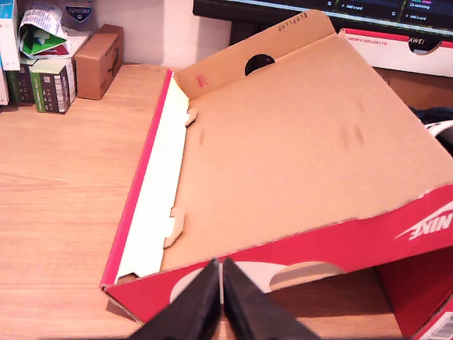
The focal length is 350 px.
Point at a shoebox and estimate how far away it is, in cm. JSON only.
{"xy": [291, 167], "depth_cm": 25.3}
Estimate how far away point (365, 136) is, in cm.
23.7
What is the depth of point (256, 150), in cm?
29.3
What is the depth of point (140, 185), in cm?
26.8
